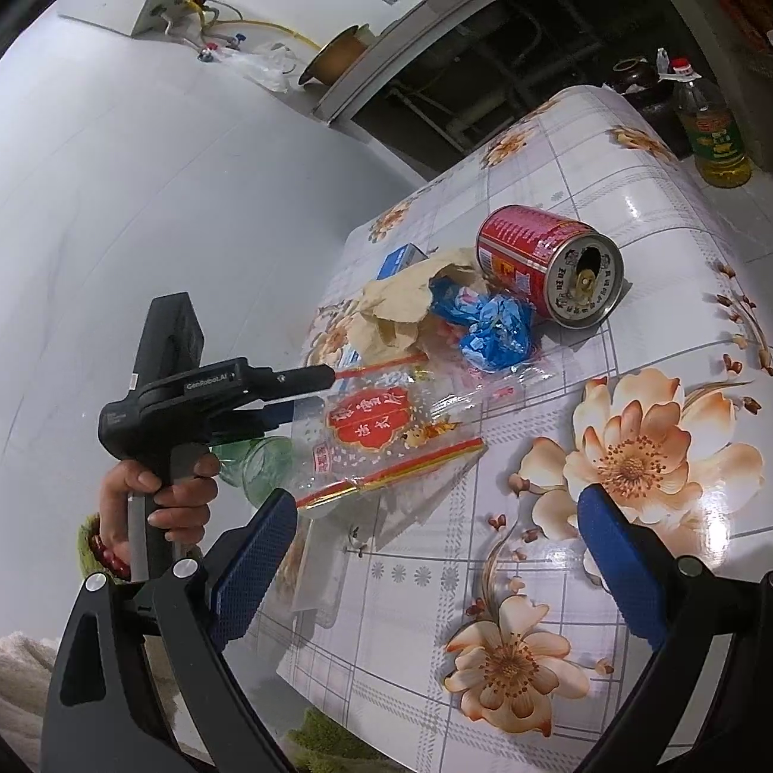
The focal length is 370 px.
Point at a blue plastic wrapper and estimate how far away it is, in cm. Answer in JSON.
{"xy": [495, 345], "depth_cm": 23.0}
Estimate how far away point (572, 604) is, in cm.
14.6
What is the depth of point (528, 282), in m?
0.19
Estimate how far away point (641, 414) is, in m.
0.16
